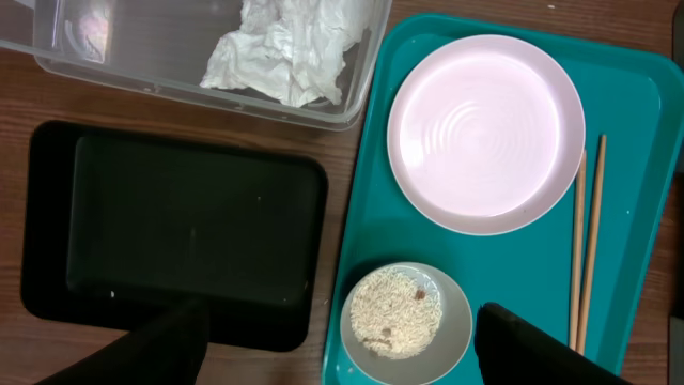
Input: Between saying the round pale pink plate at 485,132 is on the photo's right and saying it is on the photo's left, which is accurate, the second or the first? Answer in JSON.
Output: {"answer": "the first"}
Input: Hit the round pale pink plate at 485,132 sideways toward the nearest side edge of the frame. Which way is that, right or left? Answer in JSON.
Output: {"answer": "right"}
